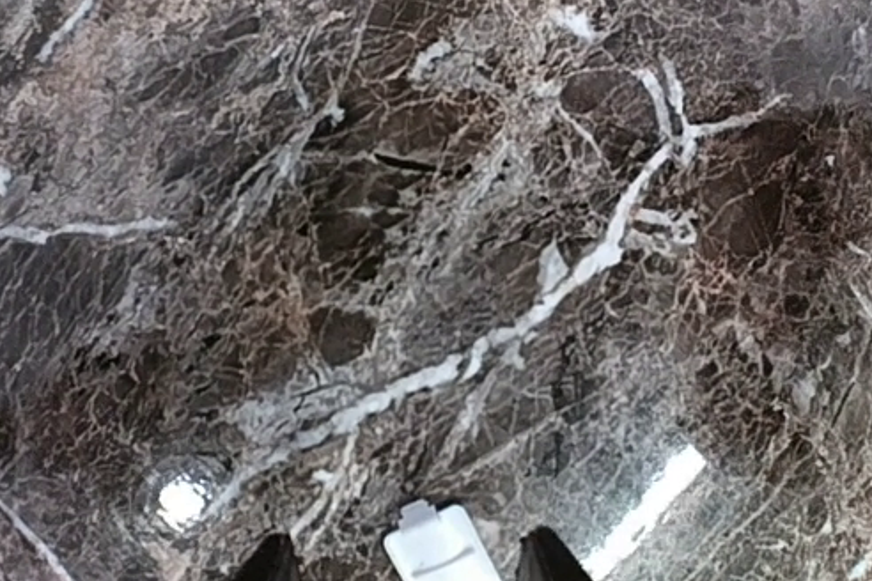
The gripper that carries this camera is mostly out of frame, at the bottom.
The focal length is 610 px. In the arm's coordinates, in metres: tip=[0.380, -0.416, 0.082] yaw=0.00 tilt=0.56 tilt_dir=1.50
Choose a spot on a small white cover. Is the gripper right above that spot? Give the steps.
Small white cover: pixel (436, 551)
Spot straight below the gripper: (399, 471)
Offset right in the picture ~ 0.010 m
Offset up in the picture ~ -0.023 m
Picture right, in the arm's axes = (cos(yaw), sin(yaw)) = (cos(0.00), sin(0.00)) = (1.000, 0.000)
Picture up, in the arm's axes = (-sin(yaw), cos(yaw)) = (0.000, 1.000)
Move = offset right * picture right + offset up * picture up = 0.010 * (1.000, 0.000) + (-0.023) * (0.000, 1.000) = (0.010, -0.023) m
Target = tip + move = (0.380, -0.416) + (0.010, -0.023) = (0.390, -0.439) m
Length of the move = sqrt(0.010**2 + (-0.023)**2) = 0.025 m
Lined up (within 0.02 m)? 0.025 >= 0.02, so no
